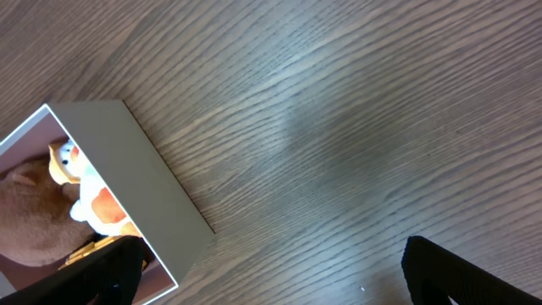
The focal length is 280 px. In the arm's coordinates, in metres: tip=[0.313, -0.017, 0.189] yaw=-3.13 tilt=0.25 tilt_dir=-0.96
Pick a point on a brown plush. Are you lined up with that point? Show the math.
Brown plush: pixel (42, 235)
Spot straight below the gripper: (297, 143)
Gap right in the picture ~ -0.258 m
Gap up in the picture ~ -0.095 m
Picture right, in the arm's axes = (cos(yaw), sin(yaw)) = (cos(-3.13), sin(-3.13)) = (-1.000, -0.012)
Picture up, in the arm's axes = (-sin(yaw), cos(yaw)) = (0.012, -1.000)
Move = gap right * picture right + gap up * picture up = -0.258 * (-1.000, -0.012) + (-0.095) * (0.012, -1.000) = (0.257, 0.098) m
New position = tip + move = (0.313, -0.017) + (0.257, 0.098) = (0.570, 0.081) m
Length of the move = sqrt(0.257**2 + 0.098**2) = 0.275 m
Lined up (within 0.02 m)? 0.275 >= 0.02, so no
